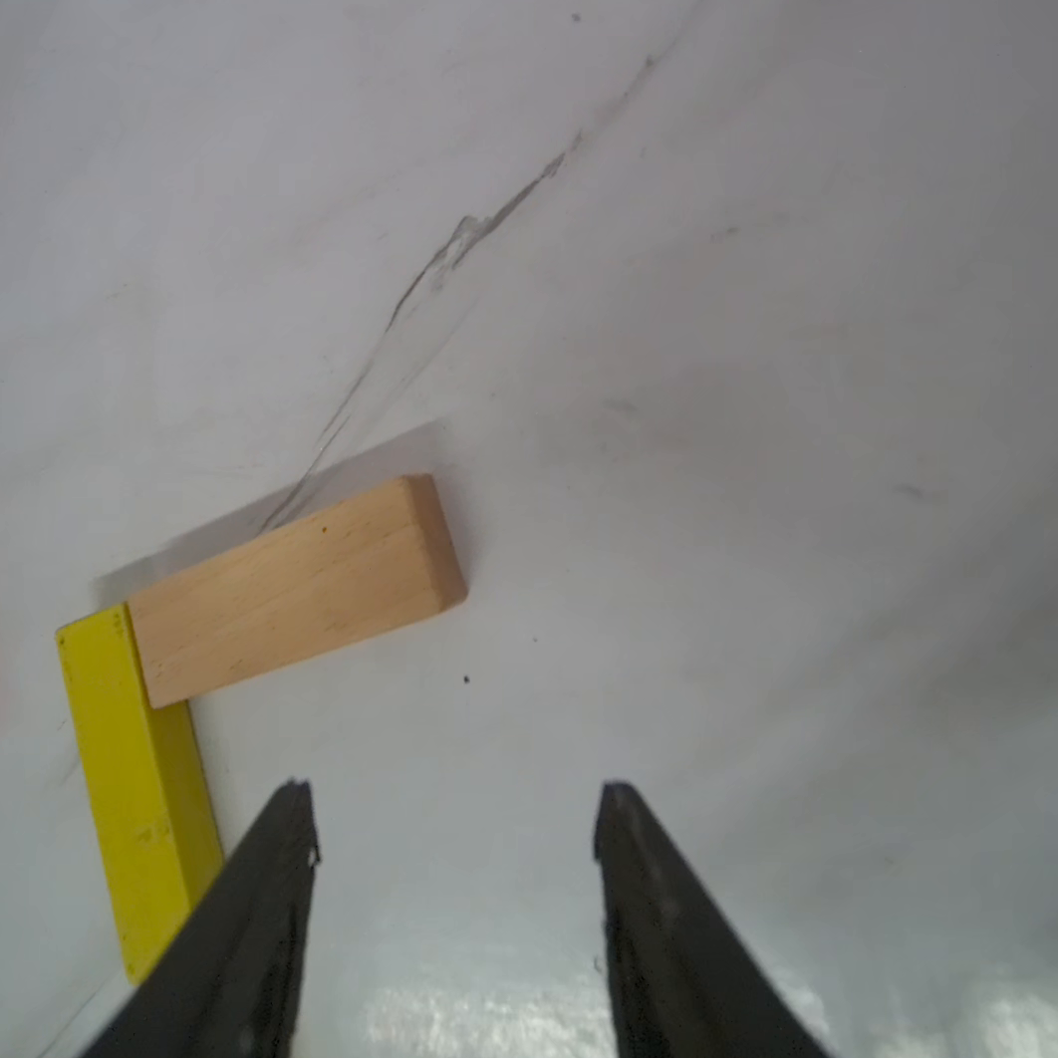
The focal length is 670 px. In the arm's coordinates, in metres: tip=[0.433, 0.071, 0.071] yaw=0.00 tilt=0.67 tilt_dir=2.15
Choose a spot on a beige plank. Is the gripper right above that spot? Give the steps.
Beige plank: pixel (294, 590)
Going straight down, the gripper lands at: (549, 725)
Gap right in the picture: about -0.056 m
Gap up in the picture: about 0.026 m
Picture right, in the arm's axes = (cos(yaw), sin(yaw)) = (cos(0.00), sin(0.00)) = (1.000, 0.000)
Picture up, in the arm's axes = (-sin(yaw), cos(yaw)) = (0.000, 1.000)
Move = gap right * picture right + gap up * picture up = -0.056 * (1.000, 0.000) + 0.026 * (0.000, 1.000) = (-0.056, 0.026) m
Target = tip + move = (0.433, 0.071) + (-0.056, 0.026) = (0.377, 0.097) m
Distance to move = sqrt((-0.056)^2 + 0.026^2) = 0.062 m
Lined up (within 0.02 m)? 0.062 >= 0.02, so no
